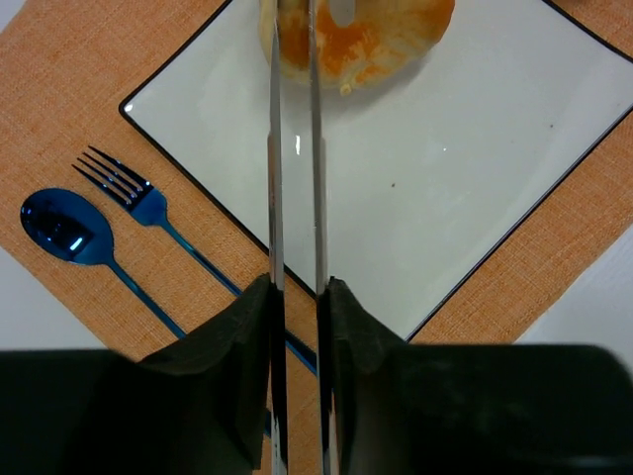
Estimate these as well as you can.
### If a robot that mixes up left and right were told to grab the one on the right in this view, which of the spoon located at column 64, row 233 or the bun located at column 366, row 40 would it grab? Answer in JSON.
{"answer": "the spoon"}

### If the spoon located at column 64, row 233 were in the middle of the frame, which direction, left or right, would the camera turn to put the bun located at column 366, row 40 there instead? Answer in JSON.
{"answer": "right"}

